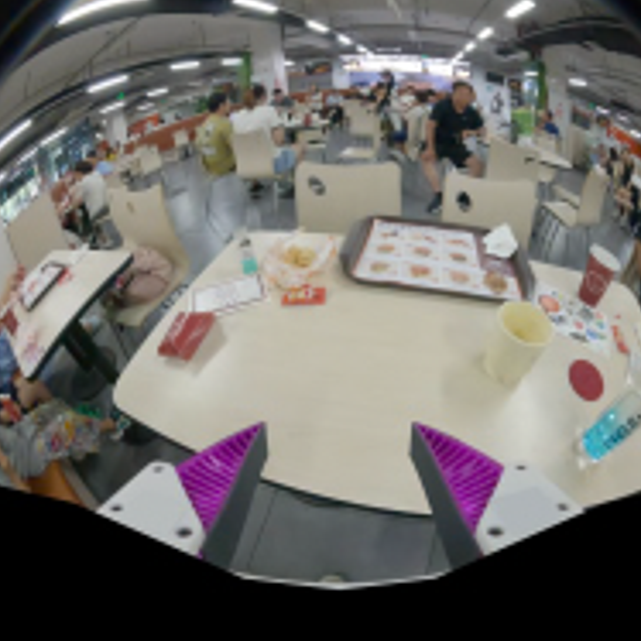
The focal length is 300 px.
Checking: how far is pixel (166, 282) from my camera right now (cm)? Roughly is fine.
About 118 centimeters from the camera.
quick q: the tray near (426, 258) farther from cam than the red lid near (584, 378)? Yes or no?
yes
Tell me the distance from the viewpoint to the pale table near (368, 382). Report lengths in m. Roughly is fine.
0.43 meters from the camera.
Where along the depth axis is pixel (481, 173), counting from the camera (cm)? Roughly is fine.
About 153 centimeters from the camera.
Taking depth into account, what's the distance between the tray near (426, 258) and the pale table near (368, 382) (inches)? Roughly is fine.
I get 13 inches.
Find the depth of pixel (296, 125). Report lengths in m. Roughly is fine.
2.43 meters or so.
